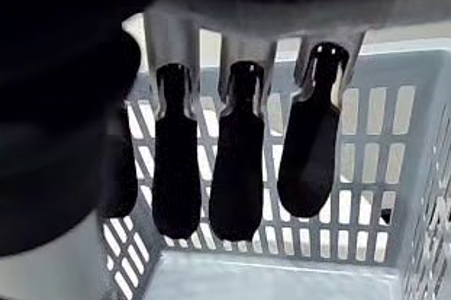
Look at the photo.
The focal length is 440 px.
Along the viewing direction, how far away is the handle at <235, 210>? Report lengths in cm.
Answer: The estimated depth of the handle at <235, 210> from the camera is 12.4 centimetres.
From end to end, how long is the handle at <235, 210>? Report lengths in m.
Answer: In the real world, the longest dimension of the handle at <235, 210> is about 0.050 metres.
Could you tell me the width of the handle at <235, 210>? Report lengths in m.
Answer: The handle at <235, 210> is approximately 0.012 metres in width.
